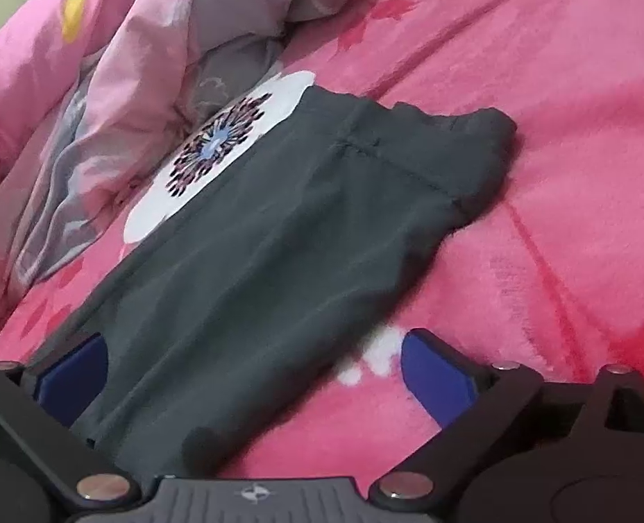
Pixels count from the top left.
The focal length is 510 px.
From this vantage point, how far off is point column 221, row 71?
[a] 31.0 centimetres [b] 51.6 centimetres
b
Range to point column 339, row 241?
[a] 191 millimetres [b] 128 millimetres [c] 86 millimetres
a
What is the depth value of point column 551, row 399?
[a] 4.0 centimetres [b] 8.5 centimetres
b
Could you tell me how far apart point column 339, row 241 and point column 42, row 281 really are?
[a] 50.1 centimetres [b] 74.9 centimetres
a
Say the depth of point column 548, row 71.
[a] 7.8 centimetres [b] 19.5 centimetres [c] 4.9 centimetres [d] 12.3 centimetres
b
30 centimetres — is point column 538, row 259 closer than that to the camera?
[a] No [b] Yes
b
